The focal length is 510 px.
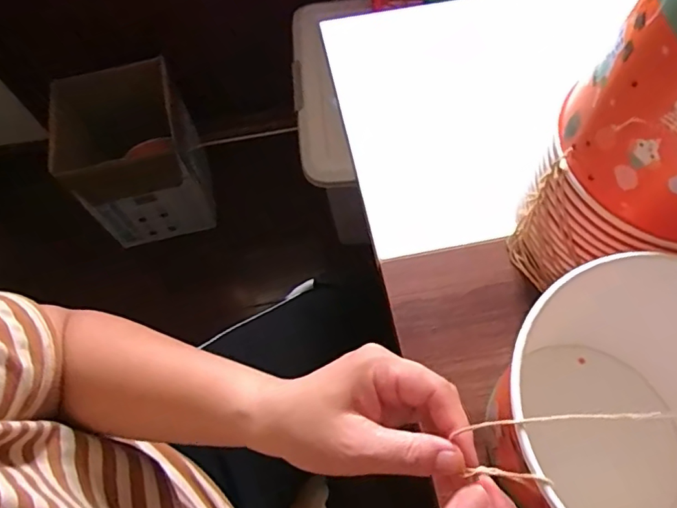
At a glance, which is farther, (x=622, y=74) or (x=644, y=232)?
(x=644, y=232)

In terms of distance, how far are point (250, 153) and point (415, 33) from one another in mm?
859

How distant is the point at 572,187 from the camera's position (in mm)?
342

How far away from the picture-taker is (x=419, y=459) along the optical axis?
26.0cm

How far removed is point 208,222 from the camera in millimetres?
1226

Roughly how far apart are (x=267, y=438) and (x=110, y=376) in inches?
4.82

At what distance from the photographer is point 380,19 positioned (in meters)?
0.552

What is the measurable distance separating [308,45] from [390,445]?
3.244ft

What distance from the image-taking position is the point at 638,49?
274 millimetres

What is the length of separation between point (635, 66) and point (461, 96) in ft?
1.174

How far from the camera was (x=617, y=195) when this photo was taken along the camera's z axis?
31.6cm

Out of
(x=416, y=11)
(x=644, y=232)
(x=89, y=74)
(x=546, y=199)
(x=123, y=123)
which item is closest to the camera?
(x=644, y=232)

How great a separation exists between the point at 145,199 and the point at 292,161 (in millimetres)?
428

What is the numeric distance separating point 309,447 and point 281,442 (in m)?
0.021

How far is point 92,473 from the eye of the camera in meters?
0.352

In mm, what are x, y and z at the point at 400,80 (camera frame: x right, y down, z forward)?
(73, -202, 598)

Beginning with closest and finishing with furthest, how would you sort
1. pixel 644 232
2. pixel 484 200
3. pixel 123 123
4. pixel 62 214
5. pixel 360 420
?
pixel 360 420, pixel 644 232, pixel 484 200, pixel 123 123, pixel 62 214

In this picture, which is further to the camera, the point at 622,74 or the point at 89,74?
the point at 89,74

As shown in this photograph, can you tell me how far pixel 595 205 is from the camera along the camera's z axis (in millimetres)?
336

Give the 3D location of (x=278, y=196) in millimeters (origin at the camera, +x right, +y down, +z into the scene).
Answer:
(-163, -156, 1399)

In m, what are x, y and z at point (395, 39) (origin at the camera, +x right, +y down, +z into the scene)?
(0.063, -0.237, 0.570)

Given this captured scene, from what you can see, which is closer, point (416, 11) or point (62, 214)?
point (416, 11)

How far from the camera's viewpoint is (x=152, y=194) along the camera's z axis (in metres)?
1.082
